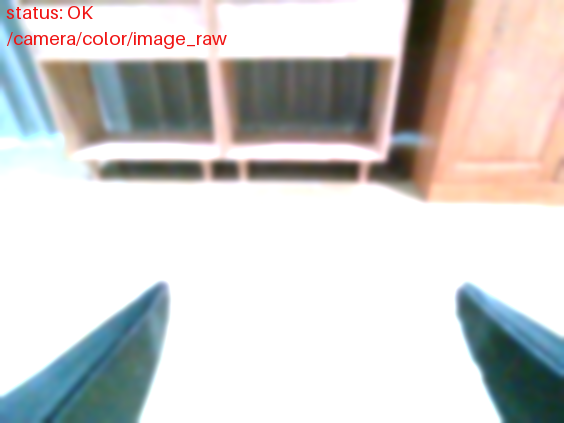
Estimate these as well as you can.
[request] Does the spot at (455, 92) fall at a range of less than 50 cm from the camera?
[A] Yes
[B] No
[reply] B
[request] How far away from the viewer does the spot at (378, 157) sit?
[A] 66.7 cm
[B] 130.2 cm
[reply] B
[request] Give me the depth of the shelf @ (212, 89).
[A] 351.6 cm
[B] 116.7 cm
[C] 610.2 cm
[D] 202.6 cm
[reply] B
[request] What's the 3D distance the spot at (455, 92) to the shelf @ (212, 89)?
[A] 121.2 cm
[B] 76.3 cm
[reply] B
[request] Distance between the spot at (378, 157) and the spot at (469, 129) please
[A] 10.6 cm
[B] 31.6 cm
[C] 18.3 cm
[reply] B
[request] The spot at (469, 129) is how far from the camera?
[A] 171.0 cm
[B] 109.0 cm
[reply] B
